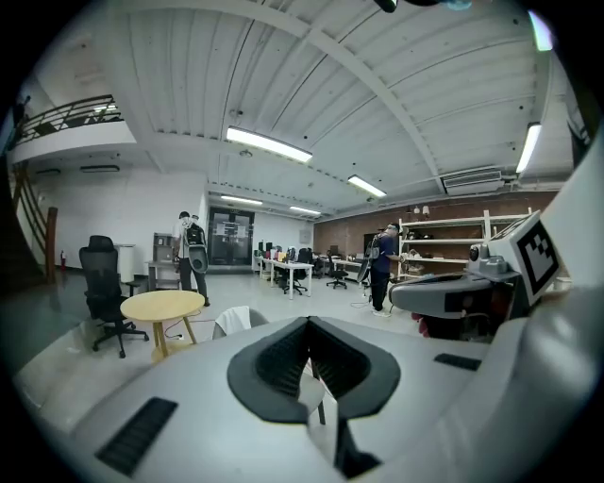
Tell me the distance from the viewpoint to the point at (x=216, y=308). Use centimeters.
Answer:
213.3 cm.
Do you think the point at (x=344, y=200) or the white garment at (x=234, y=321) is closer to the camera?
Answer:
The white garment at (x=234, y=321).
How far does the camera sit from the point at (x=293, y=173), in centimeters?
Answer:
305.0 cm.
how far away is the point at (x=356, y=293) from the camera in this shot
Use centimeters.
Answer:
347.7 cm.
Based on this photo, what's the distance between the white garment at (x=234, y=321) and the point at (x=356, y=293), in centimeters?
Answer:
341.1 cm.
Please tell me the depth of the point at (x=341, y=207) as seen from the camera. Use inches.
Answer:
210.7 in.
